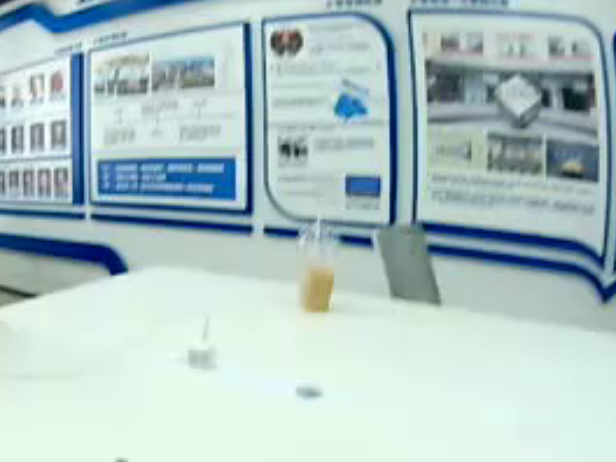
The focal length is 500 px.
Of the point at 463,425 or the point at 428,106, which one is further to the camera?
the point at 428,106

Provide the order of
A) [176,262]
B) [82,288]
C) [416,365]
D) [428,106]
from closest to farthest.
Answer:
[416,365]
[82,288]
[428,106]
[176,262]

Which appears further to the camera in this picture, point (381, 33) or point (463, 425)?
point (381, 33)

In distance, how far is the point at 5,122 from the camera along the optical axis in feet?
10.62

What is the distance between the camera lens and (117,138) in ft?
9.39

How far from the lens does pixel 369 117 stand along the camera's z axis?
2323 millimetres

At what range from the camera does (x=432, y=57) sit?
218.0 cm

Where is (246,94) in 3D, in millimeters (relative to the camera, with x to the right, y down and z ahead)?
(-300, -723, 2529)

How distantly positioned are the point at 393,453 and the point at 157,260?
257.9cm

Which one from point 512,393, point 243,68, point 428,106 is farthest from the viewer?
point 243,68

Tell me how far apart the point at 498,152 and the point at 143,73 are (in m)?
2.02

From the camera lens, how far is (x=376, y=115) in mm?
2314

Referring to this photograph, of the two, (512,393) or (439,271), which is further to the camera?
(439,271)

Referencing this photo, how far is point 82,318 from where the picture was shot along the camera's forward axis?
88.5cm

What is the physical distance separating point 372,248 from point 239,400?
1845mm

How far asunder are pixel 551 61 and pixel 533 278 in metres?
0.98

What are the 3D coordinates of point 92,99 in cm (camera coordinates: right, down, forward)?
(-135.2, -89.0, 289.5)

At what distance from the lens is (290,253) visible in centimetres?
256.9

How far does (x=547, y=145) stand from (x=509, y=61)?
401 mm

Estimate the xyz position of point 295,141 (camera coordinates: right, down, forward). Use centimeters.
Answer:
(-5.3, -45.2, 247.5)

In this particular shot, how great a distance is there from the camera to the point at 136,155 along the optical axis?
9.291 feet

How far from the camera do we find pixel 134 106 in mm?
2787

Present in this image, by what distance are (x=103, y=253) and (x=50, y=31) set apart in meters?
1.68
